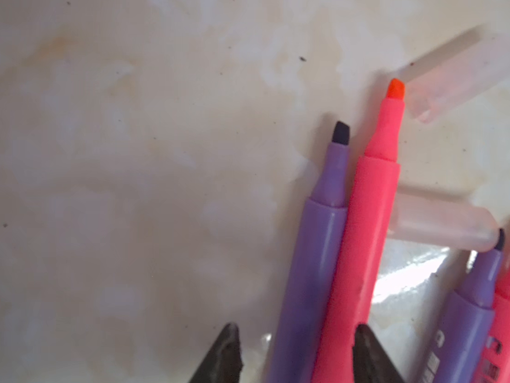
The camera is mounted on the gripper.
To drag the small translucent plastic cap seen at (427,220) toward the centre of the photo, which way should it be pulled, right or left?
left
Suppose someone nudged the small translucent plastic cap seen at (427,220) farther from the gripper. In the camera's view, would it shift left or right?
right
